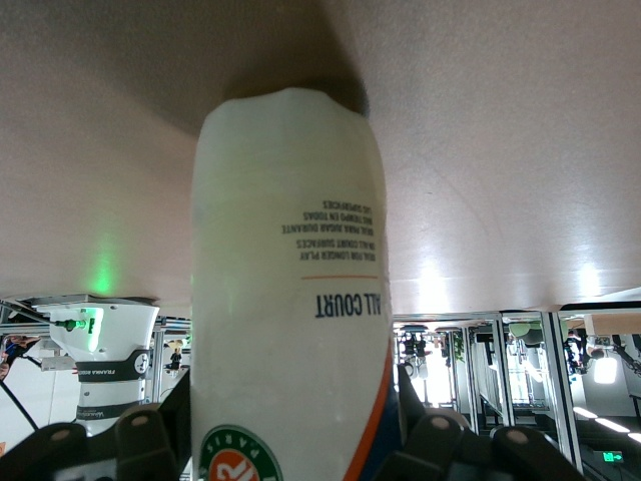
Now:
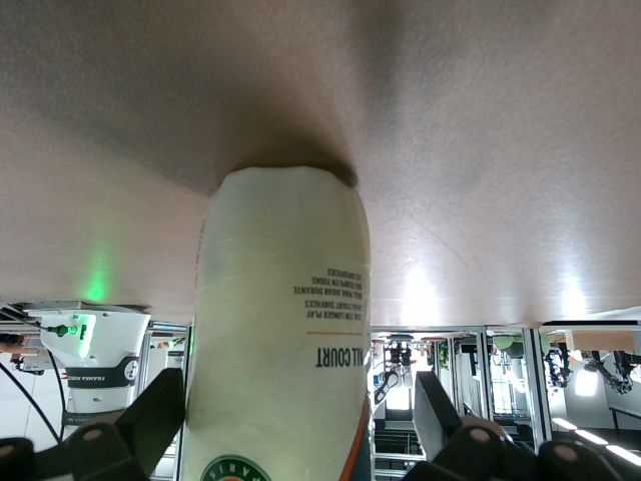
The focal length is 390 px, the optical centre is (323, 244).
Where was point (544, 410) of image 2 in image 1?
[566, 399]
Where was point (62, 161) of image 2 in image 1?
[25, 91]
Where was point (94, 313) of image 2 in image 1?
[102, 306]
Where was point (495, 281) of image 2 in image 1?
[515, 251]
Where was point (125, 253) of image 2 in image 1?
[121, 227]
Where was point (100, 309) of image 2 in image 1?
[108, 302]
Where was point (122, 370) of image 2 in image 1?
[132, 363]
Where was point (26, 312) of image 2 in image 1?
[34, 307]
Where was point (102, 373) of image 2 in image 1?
[112, 366]
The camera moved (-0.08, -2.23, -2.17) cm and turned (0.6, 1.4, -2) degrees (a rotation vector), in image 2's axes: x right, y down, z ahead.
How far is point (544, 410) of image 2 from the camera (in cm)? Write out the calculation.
Match in image 1: (566, 399)
Lens distortion: small
With the camera's turn undone = (566, 399) rotated by (-0.6, -1.4, 2) degrees = (548, 410)
Shift in x = 548 - 544 = 4 px, too small to triangulate
Estimated depth ~ 132.7 cm
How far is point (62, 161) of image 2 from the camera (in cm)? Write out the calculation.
Match in image 1: (25, 91)
Lens distortion: small
With the camera's turn undone = (25, 91) rotated by (-0.6, -1.4, 2) degrees = (17, 82)
Shift in y = 82 - 161 = -79 px
Pixels from centre = 82 - 244 = -162 px
Depth = (focal length * move down - pixels from centre * move ahead) / shift = (390 * (-2.23) - (-162) * (-2.17)) / (-79) = (-869.7 - 351.54) / (-79) = -1221.24 / (-79) = 15.5 cm
